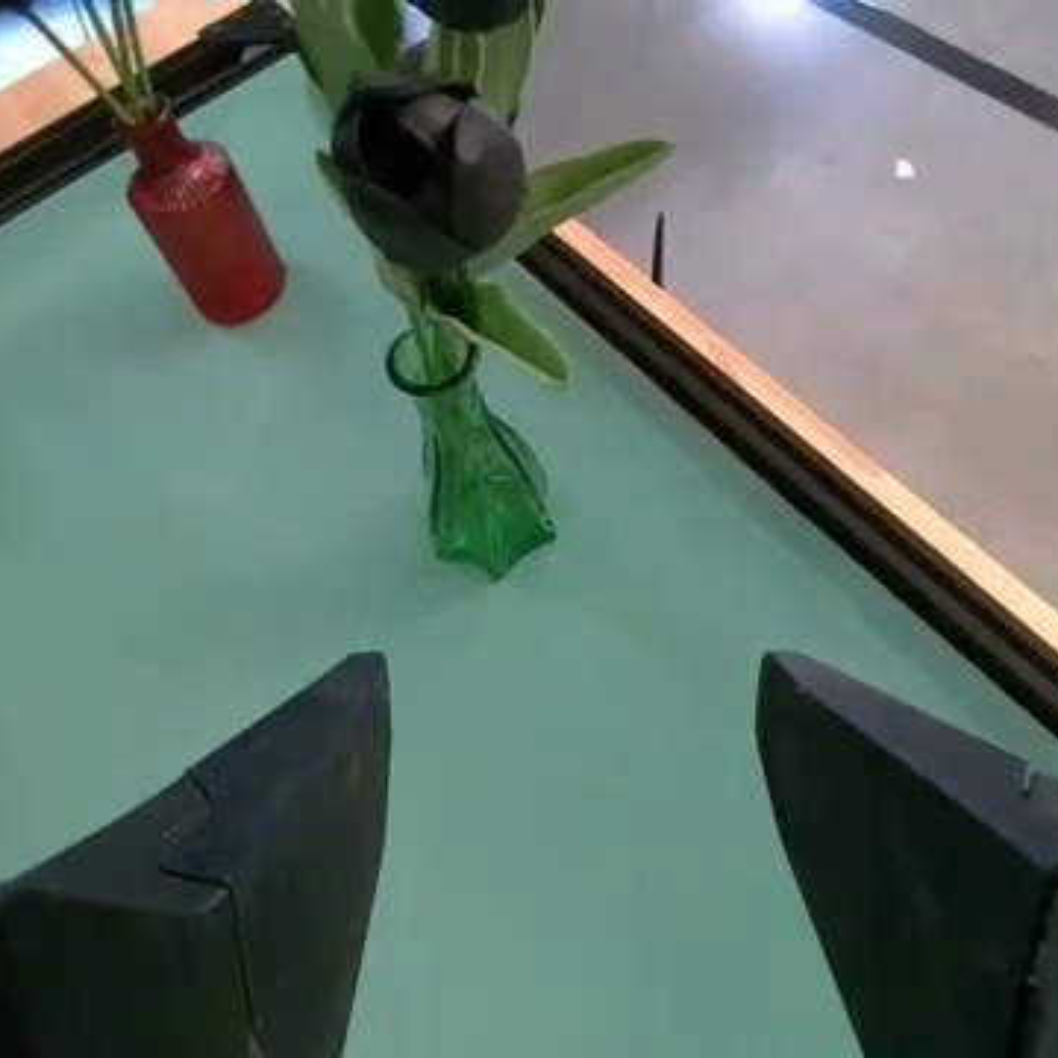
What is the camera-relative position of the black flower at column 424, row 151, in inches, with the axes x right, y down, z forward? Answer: (-0.5, -2.4, 5.9)
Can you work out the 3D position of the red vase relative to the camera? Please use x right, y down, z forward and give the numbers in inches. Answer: (-6.5, -6.7, 19.5)
